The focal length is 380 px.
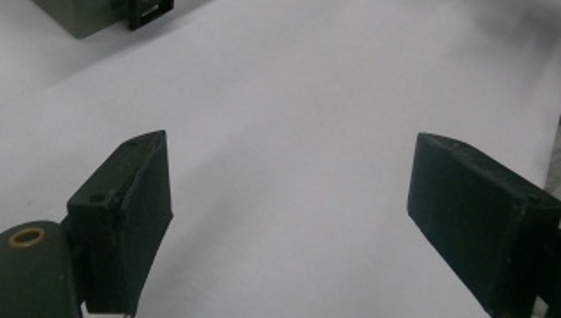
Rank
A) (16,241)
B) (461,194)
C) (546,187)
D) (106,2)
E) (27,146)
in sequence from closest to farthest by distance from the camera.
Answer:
(16,241)
(461,194)
(27,146)
(106,2)
(546,187)

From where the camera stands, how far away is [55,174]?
138 millimetres

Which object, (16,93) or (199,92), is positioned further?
(199,92)

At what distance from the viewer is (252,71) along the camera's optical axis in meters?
0.203

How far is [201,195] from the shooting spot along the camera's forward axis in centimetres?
15.7

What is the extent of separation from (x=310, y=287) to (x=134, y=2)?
148 millimetres

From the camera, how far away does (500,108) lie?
26.9 centimetres

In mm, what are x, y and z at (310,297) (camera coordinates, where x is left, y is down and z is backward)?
(-12, 55, -154)

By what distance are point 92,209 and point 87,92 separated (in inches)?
4.49

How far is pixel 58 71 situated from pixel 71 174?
52mm

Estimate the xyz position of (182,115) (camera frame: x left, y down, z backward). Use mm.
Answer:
(46, -20, -173)

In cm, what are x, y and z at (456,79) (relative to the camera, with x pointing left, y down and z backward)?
(-11.9, -5.4, -26.8)

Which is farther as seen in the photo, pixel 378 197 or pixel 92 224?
pixel 378 197

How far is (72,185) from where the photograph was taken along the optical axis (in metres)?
0.139

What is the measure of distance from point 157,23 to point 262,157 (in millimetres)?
92

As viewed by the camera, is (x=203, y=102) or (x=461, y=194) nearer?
(x=461, y=194)

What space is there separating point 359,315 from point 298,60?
0.137m

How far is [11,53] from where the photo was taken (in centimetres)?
15.5

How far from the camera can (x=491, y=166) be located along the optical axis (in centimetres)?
8.6

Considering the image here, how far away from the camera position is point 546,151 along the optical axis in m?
0.263

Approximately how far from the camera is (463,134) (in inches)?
9.51

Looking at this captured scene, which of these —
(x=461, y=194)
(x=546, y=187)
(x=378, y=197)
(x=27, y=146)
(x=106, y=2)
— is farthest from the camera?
(x=546, y=187)

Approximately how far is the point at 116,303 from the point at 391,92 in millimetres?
204
